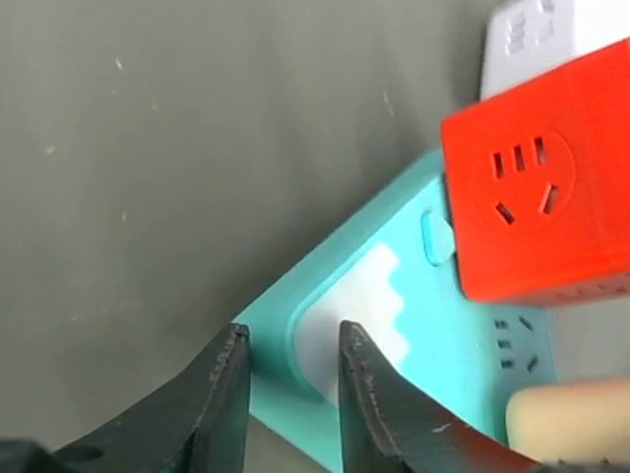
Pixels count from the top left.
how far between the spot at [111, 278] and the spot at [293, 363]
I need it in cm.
Somewhere around 6.0 cm.
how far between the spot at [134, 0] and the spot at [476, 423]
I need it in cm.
Somewhere around 16.1 cm.
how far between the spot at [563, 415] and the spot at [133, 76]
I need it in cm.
Somewhere around 15.3 cm.
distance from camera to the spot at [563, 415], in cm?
The spot at [563, 415] sits about 16.0 cm away.
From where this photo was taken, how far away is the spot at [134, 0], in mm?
Roughly 186 mm.
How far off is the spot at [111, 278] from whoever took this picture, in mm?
Its depth is about 167 mm.
